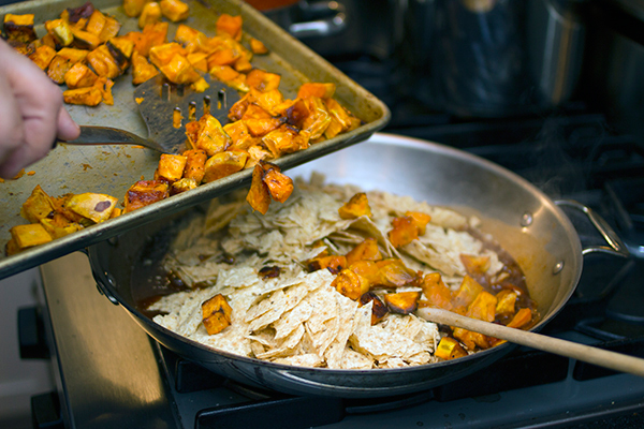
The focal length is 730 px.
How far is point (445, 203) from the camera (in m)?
0.596
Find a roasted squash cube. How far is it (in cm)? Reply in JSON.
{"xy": [92, 206], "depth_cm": 41.3}
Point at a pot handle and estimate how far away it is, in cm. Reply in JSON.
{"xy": [601, 228], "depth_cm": 49.0}
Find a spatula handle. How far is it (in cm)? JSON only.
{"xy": [106, 136], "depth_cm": 42.3}
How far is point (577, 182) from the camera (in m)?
0.636
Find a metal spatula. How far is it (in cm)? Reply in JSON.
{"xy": [164, 116], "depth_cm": 47.9}
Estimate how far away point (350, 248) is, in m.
0.520
